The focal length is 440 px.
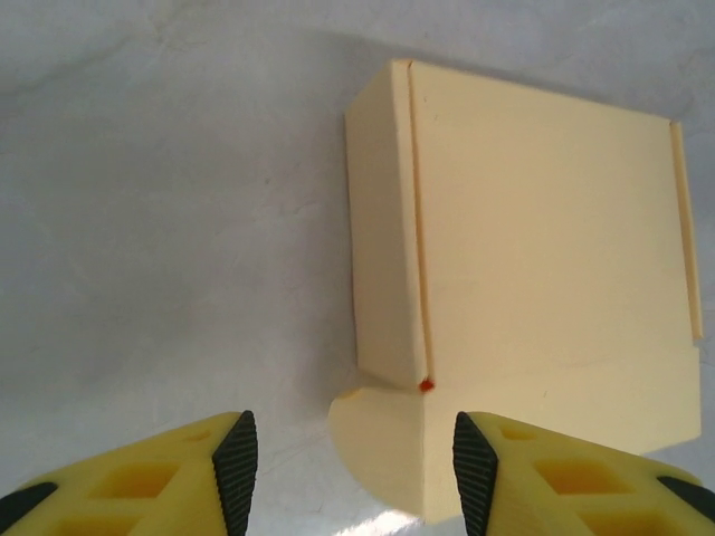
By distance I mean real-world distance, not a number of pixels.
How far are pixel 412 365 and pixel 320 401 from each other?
0.147 ft

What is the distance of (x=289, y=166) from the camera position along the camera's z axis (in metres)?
0.16

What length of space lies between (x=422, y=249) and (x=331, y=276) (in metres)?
0.04

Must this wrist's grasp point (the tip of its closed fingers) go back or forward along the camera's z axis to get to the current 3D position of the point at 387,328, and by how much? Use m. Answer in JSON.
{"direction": "forward", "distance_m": 0.052}

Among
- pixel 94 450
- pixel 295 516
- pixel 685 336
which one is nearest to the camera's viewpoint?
pixel 94 450

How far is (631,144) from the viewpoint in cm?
18.4

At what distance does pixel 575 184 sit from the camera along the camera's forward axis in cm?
16.7

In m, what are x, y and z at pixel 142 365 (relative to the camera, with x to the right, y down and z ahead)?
(-0.065, 0.030, 0.136)

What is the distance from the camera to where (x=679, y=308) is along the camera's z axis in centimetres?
18.7

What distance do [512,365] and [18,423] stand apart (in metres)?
0.15

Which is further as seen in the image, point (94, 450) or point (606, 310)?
point (606, 310)

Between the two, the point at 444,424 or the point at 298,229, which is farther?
the point at 298,229

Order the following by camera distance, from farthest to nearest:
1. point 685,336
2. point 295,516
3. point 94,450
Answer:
point 685,336
point 295,516
point 94,450

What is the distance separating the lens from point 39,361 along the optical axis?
0.12 metres

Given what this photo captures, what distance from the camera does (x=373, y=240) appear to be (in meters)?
0.15

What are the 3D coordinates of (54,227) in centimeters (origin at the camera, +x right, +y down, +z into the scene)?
(-8.9, -1.3, 12.9)

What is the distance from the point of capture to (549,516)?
5.3 cm

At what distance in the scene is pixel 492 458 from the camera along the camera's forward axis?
0.229 ft

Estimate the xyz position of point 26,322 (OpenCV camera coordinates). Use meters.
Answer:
(-0.093, 0.015, 0.125)

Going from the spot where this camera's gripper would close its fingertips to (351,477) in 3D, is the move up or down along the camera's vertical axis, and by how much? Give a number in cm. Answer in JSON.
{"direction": "down", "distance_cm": 4.2}

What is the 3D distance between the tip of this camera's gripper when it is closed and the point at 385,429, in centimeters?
5.5

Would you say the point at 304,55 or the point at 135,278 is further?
the point at 304,55

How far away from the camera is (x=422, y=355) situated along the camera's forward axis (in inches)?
5.14

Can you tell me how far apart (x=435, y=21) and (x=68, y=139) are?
15.8 centimetres

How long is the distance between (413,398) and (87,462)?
8.8 centimetres

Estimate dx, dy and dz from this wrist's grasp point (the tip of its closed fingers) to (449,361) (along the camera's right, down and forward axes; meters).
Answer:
(0.029, -0.007, 0.040)

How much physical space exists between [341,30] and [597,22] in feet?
0.55
